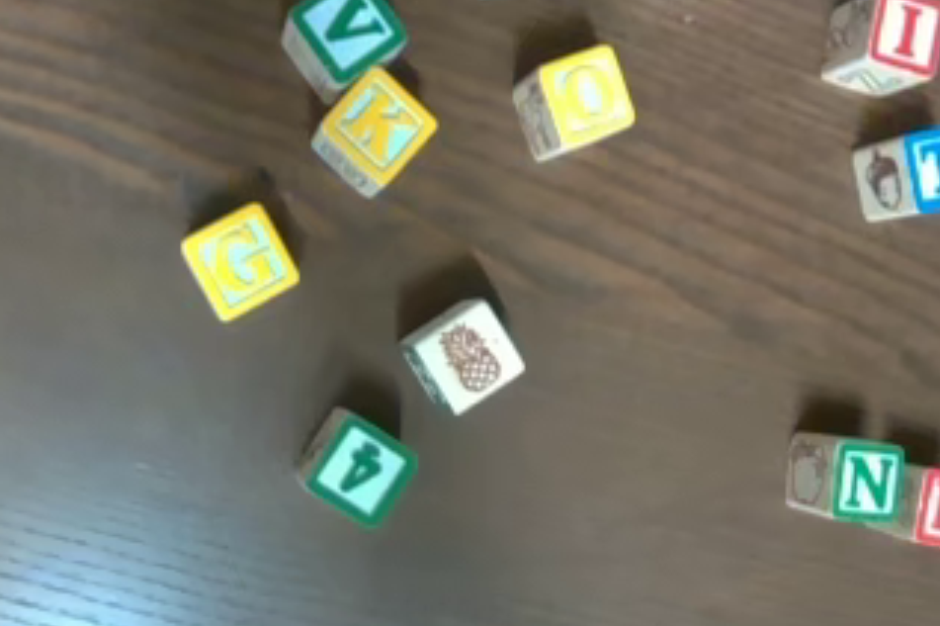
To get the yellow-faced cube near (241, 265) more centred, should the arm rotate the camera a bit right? no
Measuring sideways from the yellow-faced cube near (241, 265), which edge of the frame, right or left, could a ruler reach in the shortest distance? left
